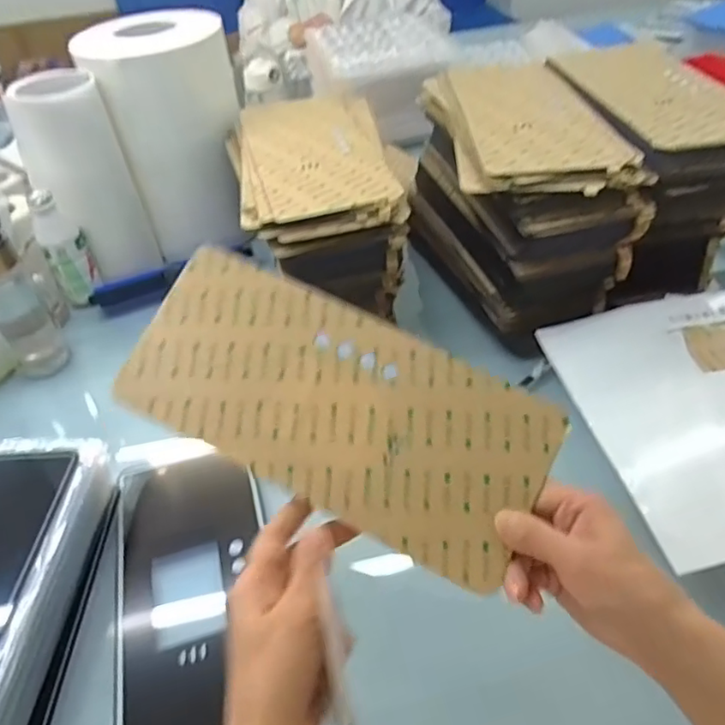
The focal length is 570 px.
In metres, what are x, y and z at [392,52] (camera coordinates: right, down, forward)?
(0.052, -0.530, 0.983)

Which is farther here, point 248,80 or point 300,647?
point 248,80

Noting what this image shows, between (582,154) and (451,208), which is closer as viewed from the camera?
(582,154)

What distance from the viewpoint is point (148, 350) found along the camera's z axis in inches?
16.07

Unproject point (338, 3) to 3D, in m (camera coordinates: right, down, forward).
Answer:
(-0.064, -0.937, 1.502)

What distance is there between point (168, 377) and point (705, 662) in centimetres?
36.8

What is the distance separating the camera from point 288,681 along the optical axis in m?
0.306

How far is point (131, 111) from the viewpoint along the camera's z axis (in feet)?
2.337

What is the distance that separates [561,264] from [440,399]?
0.263 meters

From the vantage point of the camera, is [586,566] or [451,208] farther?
[451,208]

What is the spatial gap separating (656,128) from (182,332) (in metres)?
0.484

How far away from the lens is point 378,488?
1.202ft

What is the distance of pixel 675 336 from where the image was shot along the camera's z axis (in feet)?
1.819

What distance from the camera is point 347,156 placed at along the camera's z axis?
0.622m

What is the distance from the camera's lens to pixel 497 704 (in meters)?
0.503

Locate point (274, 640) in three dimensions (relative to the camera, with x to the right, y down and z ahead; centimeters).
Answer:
(-4.7, 14.9, 30.7)

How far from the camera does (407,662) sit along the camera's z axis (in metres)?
0.521

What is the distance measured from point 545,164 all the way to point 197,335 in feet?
1.151

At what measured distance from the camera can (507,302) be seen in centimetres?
61.3

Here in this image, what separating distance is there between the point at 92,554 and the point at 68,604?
1.96 inches

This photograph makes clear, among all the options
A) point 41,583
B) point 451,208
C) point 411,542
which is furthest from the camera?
point 451,208

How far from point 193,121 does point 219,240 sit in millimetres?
172

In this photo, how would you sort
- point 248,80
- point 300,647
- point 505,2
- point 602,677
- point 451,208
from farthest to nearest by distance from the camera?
point 505,2
point 248,80
point 451,208
point 602,677
point 300,647
